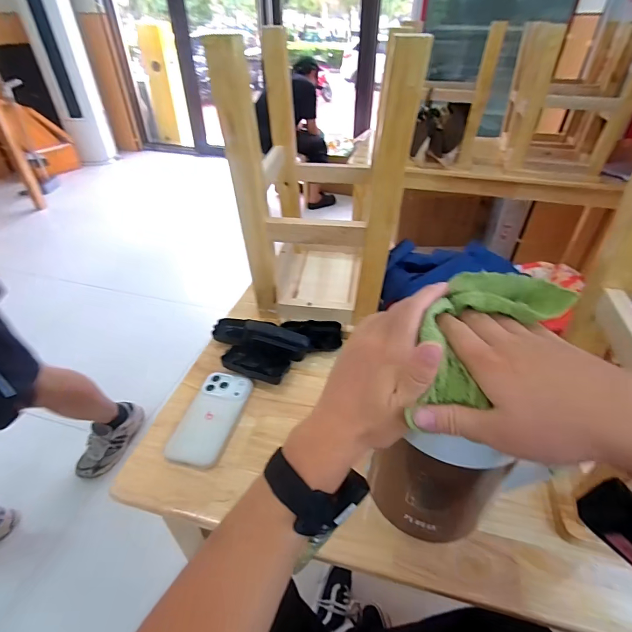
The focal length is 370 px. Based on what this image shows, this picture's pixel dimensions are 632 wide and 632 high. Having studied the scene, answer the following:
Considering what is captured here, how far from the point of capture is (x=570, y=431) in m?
0.214

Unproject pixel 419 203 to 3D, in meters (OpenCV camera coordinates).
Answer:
(0.607, -0.659, 2.187)

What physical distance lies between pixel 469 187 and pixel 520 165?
0.185 metres

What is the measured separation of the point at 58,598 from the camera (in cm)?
106.7

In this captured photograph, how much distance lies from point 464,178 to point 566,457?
4.675 ft

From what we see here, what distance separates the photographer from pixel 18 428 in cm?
108.4

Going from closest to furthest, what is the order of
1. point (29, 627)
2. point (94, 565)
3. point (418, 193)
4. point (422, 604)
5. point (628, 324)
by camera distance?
point (628, 324) < point (422, 604) < point (29, 627) < point (94, 565) < point (418, 193)

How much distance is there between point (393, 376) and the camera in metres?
0.290

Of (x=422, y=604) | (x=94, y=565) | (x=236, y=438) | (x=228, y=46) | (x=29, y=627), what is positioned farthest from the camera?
(x=94, y=565)

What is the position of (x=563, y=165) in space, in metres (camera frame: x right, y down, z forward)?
(0.908, -0.552, 1.365)

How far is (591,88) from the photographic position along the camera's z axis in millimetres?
1315

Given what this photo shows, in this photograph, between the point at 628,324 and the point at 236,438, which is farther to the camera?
the point at 236,438

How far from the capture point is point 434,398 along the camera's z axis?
0.930 feet

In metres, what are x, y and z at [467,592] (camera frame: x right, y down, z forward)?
(0.159, 0.289, 0.389)

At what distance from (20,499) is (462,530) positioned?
1289 mm

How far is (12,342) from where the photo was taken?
2.718 ft

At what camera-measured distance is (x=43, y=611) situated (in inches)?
40.92

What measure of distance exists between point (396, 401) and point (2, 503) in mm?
1339

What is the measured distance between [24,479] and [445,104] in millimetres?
1846

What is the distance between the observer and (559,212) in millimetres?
1911

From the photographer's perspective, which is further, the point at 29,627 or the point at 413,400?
the point at 29,627

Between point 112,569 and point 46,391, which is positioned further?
point 112,569

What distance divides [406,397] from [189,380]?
431 mm
